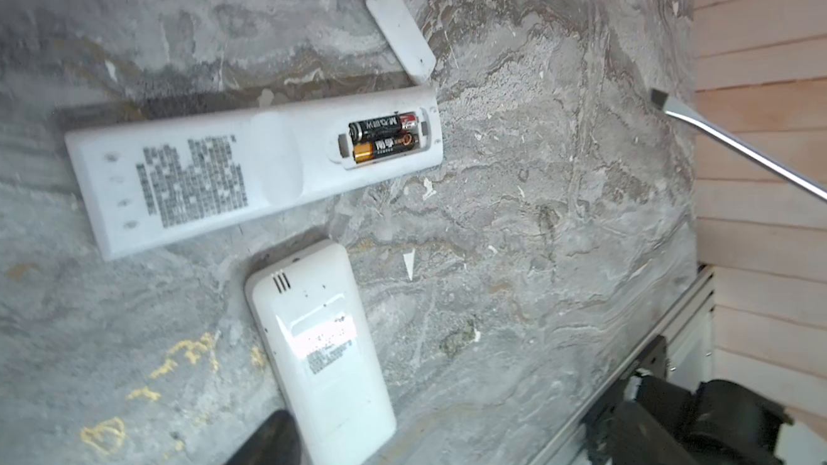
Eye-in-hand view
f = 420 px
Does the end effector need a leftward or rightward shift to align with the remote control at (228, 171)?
left
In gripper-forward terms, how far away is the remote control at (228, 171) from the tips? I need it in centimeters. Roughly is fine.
approximately 12 cm
